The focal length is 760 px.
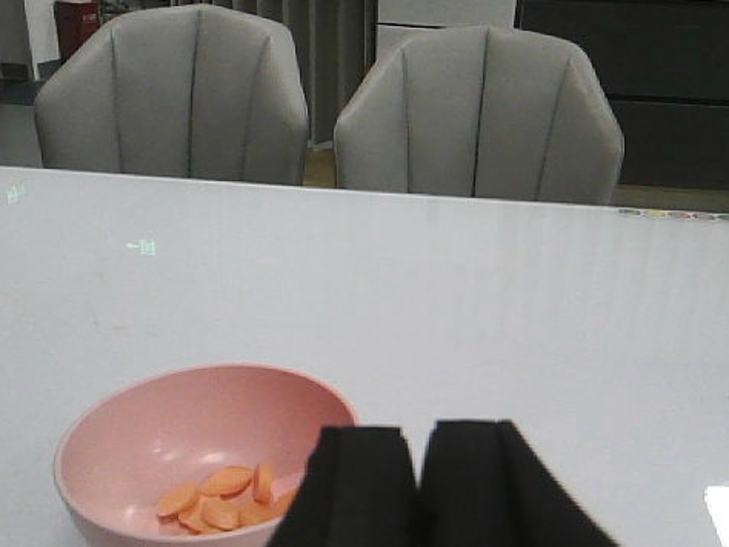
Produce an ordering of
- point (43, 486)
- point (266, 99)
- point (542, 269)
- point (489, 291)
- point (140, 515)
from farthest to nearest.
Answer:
point (266, 99) > point (542, 269) > point (489, 291) > point (43, 486) > point (140, 515)

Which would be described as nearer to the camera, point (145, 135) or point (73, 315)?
point (73, 315)

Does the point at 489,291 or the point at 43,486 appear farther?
the point at 489,291

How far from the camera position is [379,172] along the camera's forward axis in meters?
1.29

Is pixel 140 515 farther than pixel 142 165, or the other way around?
pixel 142 165

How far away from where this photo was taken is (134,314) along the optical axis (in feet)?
1.98

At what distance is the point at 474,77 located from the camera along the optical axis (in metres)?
1.33

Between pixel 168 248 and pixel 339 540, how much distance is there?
0.67 meters

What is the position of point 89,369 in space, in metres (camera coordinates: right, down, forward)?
(-0.185, 0.065, 0.524)

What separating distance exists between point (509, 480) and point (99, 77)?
1411 mm

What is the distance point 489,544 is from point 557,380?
1.474 ft

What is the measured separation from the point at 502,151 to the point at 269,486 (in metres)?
1.02

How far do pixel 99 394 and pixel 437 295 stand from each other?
283 millimetres

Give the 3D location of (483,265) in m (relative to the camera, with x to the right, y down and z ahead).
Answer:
(0.113, -0.008, 0.715)

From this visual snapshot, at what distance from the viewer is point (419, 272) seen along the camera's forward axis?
691 mm

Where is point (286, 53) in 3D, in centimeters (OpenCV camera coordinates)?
(-13.7, -39.2, 135.7)

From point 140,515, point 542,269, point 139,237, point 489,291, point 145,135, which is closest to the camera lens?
point 140,515

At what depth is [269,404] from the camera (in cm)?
41.6

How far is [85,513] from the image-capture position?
1.002 feet

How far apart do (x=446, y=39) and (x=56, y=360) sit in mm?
984

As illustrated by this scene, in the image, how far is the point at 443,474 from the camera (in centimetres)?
10.4

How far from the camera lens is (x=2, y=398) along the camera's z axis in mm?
488

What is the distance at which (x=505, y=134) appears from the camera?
51.61 inches
